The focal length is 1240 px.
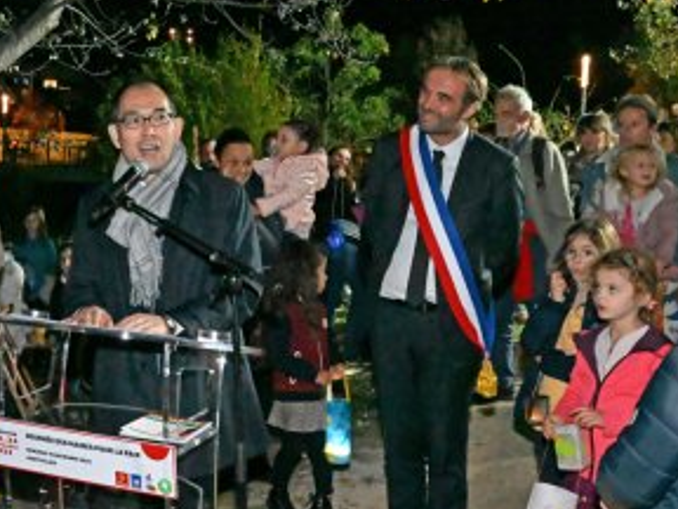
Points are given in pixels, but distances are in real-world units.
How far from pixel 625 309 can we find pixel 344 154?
23.1 feet

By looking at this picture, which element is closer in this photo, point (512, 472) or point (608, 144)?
point (512, 472)

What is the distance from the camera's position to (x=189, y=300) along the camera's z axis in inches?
171

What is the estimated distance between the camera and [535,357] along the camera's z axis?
20.8 feet

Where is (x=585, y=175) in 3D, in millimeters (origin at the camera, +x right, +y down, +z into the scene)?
(1636, -526, 8294)

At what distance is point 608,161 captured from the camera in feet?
25.4

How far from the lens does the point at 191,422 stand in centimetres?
378

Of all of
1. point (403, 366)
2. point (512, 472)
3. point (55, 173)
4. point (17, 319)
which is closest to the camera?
point (17, 319)

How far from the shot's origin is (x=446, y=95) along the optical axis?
5.38 meters

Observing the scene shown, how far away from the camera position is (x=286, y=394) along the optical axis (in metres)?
6.44

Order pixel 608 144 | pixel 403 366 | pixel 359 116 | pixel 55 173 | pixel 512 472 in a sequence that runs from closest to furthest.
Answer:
pixel 403 366
pixel 512 472
pixel 608 144
pixel 359 116
pixel 55 173

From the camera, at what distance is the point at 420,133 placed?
18.0 ft

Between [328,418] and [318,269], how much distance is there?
78 cm

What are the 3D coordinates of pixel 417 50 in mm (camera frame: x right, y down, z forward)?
(1869, -4828, 29332)

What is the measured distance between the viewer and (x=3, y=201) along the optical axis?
24.4 metres

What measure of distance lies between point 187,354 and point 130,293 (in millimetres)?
316

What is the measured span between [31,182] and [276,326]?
20.9 m

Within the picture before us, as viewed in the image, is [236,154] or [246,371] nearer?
[246,371]

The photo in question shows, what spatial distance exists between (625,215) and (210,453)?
3765mm

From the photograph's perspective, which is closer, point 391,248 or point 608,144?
point 391,248

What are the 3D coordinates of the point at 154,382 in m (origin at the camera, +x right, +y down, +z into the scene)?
(-0.64, 0.45, 4.33)

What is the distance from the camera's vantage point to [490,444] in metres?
7.71

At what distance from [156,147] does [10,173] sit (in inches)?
871
